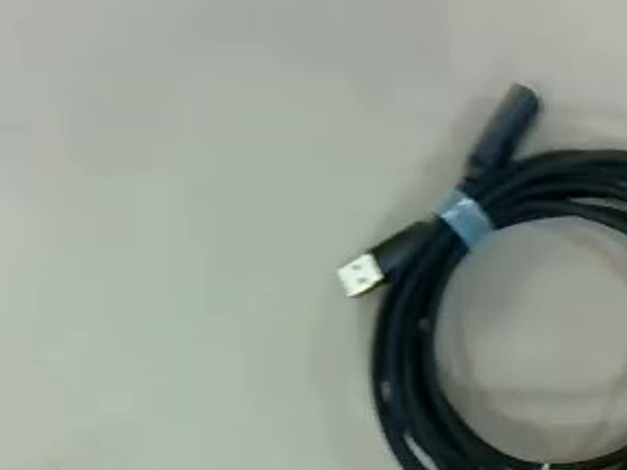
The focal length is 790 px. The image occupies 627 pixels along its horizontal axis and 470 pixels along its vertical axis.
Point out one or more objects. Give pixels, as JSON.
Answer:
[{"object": "small pale band", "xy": [460, 216]}]

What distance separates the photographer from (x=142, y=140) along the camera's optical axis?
289 millimetres

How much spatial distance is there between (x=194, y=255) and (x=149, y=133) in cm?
4.9

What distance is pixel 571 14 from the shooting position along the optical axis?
26.9 centimetres

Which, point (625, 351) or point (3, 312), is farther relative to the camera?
point (3, 312)

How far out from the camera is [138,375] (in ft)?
0.950

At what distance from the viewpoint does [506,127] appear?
260 mm

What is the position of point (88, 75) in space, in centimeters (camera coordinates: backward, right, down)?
(-29.2, -8.6, -6.2)

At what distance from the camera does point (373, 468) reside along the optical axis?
279 mm

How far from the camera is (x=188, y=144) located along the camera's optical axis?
28.7 centimetres

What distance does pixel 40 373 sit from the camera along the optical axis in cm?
29.5

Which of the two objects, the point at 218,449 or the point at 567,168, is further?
the point at 218,449

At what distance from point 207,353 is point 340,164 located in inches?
3.31

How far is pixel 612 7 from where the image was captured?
0.876 feet

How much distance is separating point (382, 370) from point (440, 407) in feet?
0.078

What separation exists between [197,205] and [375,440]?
0.107 meters

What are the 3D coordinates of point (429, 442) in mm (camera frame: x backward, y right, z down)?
(-261, 40, 70)

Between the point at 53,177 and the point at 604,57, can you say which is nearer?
the point at 604,57
